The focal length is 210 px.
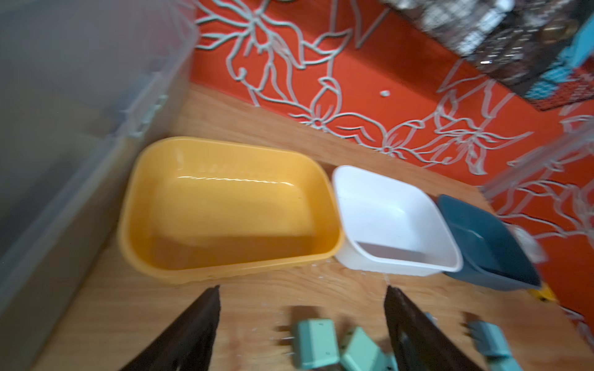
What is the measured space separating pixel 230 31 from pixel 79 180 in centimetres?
36.2

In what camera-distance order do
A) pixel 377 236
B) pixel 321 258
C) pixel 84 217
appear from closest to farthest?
1. pixel 84 217
2. pixel 321 258
3. pixel 377 236

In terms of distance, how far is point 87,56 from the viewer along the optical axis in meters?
0.138

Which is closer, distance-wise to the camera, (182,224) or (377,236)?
(182,224)

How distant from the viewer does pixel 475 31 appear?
0.268 m

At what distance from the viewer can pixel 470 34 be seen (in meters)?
0.272

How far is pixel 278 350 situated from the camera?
0.231 meters

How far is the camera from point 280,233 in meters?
0.315

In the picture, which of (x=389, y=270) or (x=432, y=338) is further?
(x=389, y=270)

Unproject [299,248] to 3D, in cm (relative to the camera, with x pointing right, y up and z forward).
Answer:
(-0.2, -9.7, 31.2)

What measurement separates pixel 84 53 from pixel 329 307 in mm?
334

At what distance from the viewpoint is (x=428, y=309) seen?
0.346m

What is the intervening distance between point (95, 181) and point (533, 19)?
0.472 meters

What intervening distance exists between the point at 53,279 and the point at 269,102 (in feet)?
1.423

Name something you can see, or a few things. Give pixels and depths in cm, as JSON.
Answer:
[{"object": "mint plug", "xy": [316, 343], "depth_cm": 22.6}]

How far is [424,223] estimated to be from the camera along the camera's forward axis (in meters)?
0.425

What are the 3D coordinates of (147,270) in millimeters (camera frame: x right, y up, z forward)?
(-126, -70, 172)

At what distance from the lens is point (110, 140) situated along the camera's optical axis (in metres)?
0.166
